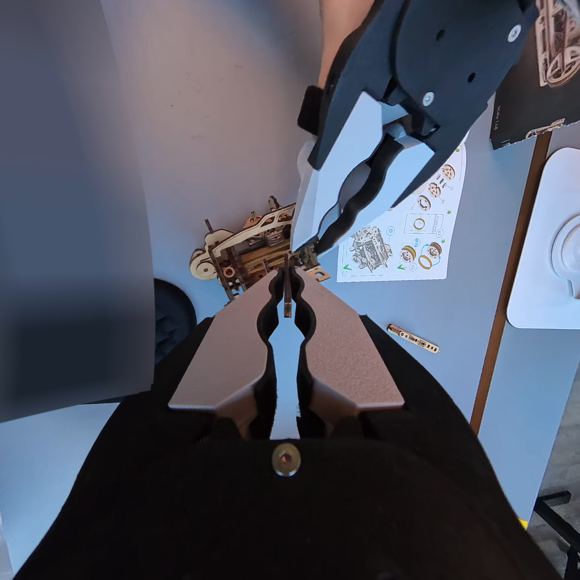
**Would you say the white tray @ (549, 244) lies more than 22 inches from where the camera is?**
No.

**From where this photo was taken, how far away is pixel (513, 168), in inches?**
Around 11.3 inches.

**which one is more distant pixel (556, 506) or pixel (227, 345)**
Pixel (556, 506).

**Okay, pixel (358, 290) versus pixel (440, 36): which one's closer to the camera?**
Pixel (440, 36) is closer to the camera.

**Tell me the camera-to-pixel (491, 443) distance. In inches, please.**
About 14.8 inches.

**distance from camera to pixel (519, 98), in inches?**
Somewhere near 9.5 inches.

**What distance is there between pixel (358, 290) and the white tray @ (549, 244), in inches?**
10.4 inches or so.

